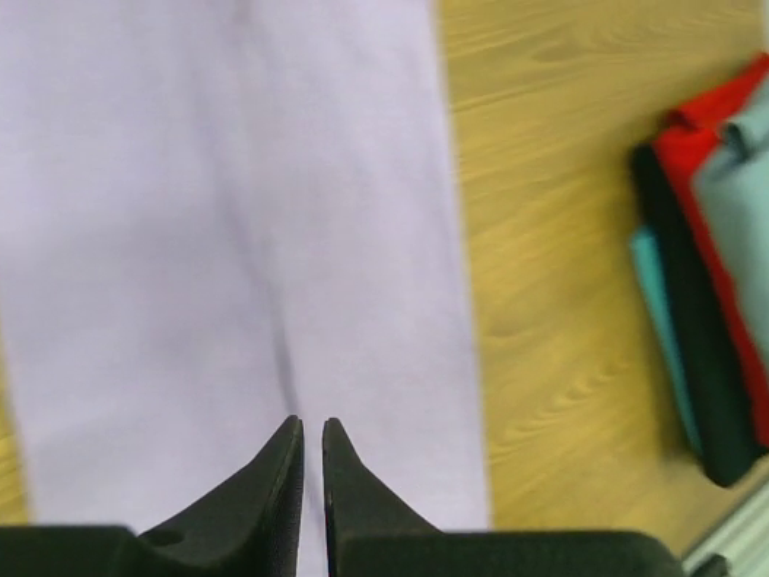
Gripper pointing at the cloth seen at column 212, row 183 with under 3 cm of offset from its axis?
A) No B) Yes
A
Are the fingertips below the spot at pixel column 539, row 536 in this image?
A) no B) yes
A
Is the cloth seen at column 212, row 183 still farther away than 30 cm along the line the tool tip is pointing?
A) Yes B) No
B
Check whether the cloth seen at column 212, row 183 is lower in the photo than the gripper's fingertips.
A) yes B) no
B
